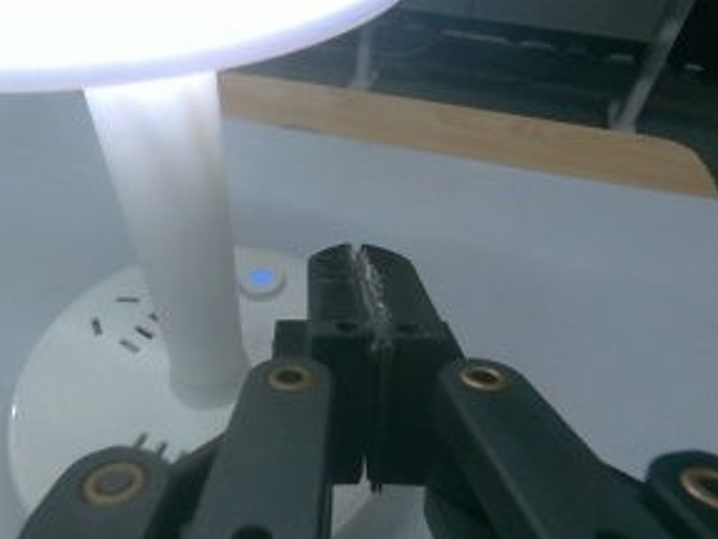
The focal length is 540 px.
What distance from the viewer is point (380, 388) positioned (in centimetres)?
8.1

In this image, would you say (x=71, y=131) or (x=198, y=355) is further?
(x=71, y=131)

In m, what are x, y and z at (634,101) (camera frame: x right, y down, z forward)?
(0.735, -0.454, 1.534)

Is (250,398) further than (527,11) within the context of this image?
No

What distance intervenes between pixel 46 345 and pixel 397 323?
0.129 m

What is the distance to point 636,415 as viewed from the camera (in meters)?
0.204

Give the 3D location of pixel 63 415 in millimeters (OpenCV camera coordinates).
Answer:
(-83, 41, 144)

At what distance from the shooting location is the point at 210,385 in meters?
0.147

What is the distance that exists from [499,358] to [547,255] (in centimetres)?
6.9

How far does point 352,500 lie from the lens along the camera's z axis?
0.454ft

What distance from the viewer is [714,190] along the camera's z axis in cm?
35.0

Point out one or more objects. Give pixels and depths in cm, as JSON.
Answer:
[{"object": "lit blue button", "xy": [263, 278], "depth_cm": 18.7}, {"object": "upright stem", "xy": [170, 233], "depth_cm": 10.6}]

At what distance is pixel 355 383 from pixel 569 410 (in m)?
0.146

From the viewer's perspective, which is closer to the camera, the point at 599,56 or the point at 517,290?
the point at 517,290

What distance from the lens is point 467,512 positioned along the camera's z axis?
0.071m

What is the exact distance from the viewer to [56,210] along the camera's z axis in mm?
247

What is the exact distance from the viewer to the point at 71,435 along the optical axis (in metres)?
0.141

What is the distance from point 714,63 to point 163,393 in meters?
2.284
